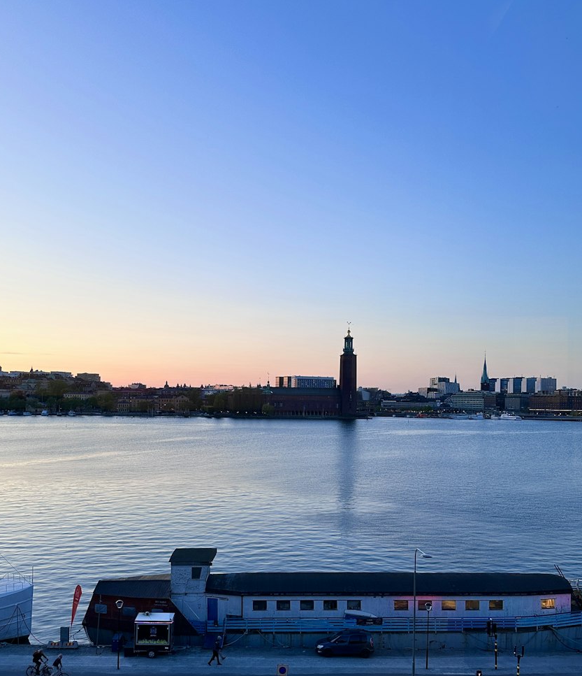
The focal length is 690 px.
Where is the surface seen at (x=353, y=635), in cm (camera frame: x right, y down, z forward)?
(250, 1201, 2796)

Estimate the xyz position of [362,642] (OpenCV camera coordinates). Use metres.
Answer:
(2.87, 12.18, 27.66)

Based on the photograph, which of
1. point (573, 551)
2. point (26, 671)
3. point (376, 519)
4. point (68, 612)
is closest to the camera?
point (26, 671)

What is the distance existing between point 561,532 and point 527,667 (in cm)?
4156

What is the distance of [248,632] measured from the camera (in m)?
29.7

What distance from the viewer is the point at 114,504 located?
75131 millimetres

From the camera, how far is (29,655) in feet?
88.7

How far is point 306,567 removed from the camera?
161ft

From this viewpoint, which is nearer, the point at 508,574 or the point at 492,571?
the point at 508,574

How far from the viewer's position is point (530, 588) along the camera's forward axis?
31.9m

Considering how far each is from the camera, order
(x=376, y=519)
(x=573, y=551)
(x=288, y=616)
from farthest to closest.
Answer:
1. (x=376, y=519)
2. (x=573, y=551)
3. (x=288, y=616)

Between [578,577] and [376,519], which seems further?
[376,519]

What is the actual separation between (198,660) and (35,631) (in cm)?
1378

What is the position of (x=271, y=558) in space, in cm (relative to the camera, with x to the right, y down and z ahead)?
(-147, 1644, 5123)

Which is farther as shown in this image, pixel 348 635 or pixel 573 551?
pixel 573 551

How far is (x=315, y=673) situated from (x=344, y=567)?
24648mm

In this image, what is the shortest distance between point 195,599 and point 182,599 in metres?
0.58

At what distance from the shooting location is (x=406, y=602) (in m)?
30.9

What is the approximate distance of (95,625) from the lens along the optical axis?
31.4 meters

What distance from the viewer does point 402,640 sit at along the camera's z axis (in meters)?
29.2

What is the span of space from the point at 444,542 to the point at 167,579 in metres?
32.9

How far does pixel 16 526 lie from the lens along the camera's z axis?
62.6 m

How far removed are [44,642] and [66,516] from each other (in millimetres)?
35396
